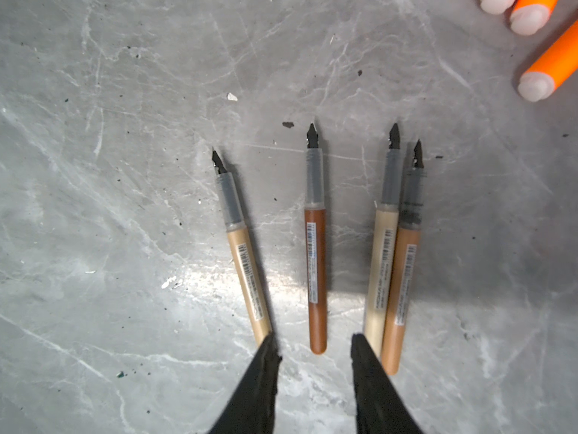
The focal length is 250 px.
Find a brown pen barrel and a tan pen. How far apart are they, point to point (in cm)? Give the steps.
Brown pen barrel: at (314, 216), depth ≈ 14.0 cm
Tan pen: at (237, 231), depth ≈ 14.1 cm
Offset across the image ≈ 4.4 cm
Depth offset = 14.1 - 14.0 = 0.1 cm
Distance = √(offset across the image² + depth offset²) = √(4.4² + 0.1²) = 4.4 cm
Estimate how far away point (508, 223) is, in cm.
13.8
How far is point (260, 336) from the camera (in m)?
0.147
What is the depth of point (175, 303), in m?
0.159
